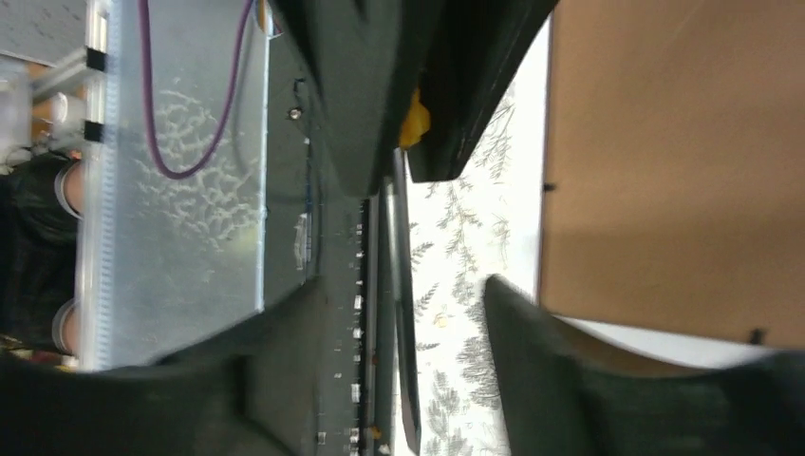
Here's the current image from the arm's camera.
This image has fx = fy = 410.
Q1. Which side would I find the brown backing board at (675, 213) on relative to my fingers, left or right? Answer in a sentence.
A1. I'd say right.

